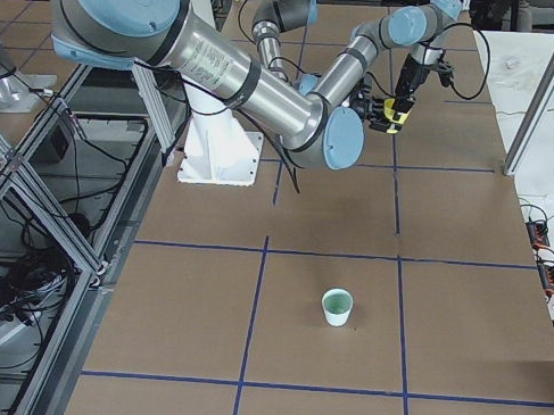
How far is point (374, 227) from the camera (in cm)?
130.5
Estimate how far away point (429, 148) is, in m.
1.525
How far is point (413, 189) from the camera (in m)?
1.399
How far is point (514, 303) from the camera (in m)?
1.152
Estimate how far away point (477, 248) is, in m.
1.262
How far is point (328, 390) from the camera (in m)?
1.009
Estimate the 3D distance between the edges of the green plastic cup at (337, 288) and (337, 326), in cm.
10.2
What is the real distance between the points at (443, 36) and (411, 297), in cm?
66.8
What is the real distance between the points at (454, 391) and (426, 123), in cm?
104.4
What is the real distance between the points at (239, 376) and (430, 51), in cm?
95.0
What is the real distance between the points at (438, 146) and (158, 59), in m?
1.137
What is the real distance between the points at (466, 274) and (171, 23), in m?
0.958
